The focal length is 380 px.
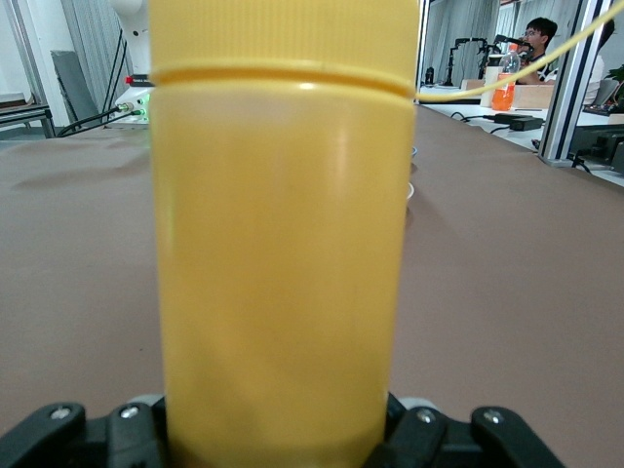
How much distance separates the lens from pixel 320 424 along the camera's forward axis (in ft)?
0.284

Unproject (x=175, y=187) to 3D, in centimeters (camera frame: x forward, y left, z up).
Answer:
(7.9, 2.9, 1.0)

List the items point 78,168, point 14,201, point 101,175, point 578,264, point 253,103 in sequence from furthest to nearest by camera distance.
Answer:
point 78,168
point 101,175
point 14,201
point 578,264
point 253,103

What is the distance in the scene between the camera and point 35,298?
317 millimetres

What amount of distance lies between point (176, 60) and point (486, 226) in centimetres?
43.3

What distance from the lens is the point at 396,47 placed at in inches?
3.07

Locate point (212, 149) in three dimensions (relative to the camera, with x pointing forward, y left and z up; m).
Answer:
(0.073, 0.020, 0.017)

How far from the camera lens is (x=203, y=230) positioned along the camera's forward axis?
0.078m

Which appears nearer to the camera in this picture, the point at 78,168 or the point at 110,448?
the point at 110,448

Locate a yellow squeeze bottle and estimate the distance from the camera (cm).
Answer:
(283, 234), 7.5 cm

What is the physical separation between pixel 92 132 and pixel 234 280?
120.5 cm

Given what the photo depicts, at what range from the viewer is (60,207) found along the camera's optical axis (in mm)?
518

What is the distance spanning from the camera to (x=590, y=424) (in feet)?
0.662

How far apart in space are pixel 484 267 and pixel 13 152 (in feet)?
3.240

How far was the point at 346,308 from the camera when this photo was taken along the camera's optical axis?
8.3 cm

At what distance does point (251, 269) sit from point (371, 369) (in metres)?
0.040

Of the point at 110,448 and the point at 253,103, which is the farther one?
the point at 110,448

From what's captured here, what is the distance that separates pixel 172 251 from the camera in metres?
0.082
